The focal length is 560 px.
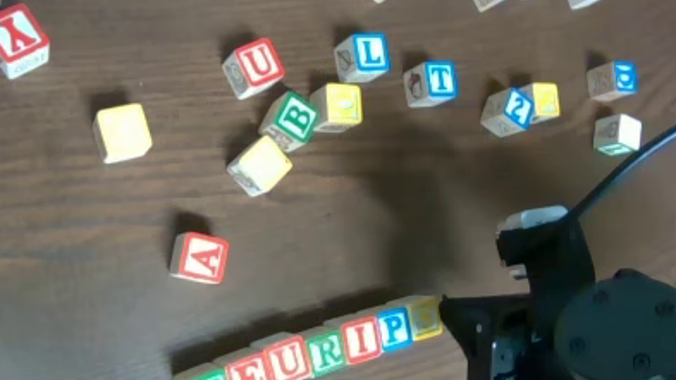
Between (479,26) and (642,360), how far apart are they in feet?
1.25

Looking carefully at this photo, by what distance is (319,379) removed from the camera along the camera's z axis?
42.8 centimetres

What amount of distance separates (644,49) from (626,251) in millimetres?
231

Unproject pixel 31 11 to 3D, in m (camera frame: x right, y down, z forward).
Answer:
(-0.207, -0.122, 0.363)

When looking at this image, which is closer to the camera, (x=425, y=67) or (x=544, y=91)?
(x=425, y=67)

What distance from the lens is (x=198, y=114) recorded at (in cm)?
41.1

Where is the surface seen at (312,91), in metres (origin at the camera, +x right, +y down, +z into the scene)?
(-0.023, -0.079, 0.461)

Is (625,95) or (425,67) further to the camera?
(625,95)

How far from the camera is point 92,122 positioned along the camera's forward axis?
0.37 m

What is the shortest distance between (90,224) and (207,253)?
0.08 metres

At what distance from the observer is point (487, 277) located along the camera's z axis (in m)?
0.53

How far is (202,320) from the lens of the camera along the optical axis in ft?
1.28

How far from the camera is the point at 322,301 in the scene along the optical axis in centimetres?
43.9

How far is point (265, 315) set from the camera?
413 millimetres

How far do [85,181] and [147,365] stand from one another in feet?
0.44

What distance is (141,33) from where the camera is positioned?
39.9 centimetres

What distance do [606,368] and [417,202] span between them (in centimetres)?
25.2

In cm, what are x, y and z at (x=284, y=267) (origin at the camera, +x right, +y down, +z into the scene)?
(-4.2, 6.0, 42.7)

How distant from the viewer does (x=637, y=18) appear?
68.1 cm

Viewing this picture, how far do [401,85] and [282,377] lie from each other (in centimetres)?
27.1

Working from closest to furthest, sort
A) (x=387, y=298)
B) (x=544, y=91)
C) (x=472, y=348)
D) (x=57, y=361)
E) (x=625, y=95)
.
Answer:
(x=57, y=361) < (x=472, y=348) < (x=387, y=298) < (x=544, y=91) < (x=625, y=95)

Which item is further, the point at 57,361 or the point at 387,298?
the point at 387,298

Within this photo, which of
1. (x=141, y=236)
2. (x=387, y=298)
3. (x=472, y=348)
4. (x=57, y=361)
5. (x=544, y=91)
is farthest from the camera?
(x=544, y=91)
